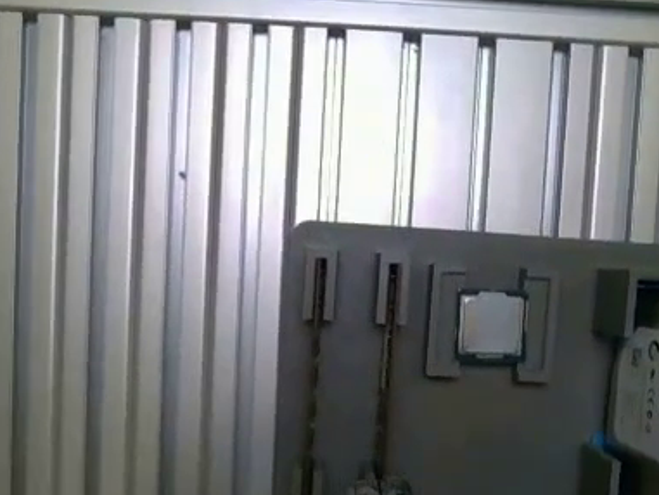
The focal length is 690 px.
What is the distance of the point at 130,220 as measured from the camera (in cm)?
36.2

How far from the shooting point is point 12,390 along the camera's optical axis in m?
0.358

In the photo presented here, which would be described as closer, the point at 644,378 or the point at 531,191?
the point at 644,378

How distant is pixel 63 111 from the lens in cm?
36.5

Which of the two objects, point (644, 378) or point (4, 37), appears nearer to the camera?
point (644, 378)

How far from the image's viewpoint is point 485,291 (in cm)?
34.3

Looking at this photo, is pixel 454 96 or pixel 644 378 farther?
pixel 454 96

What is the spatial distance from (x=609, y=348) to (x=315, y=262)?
0.528 ft

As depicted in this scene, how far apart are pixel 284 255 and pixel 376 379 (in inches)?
3.18

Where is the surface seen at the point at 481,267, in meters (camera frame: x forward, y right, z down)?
(0.352, 0.078, 0.011)

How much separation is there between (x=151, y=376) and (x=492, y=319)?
0.181 meters

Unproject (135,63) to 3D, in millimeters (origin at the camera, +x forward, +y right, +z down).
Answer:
(364, -101, -95)

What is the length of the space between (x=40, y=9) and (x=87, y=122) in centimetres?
6.3

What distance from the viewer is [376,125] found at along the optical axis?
36.5 cm

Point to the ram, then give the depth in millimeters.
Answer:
[383, 393], 347 millimeters

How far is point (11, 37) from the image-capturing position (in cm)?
36.4

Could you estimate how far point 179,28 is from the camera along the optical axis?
1.209 feet

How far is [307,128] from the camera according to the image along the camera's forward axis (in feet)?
1.195
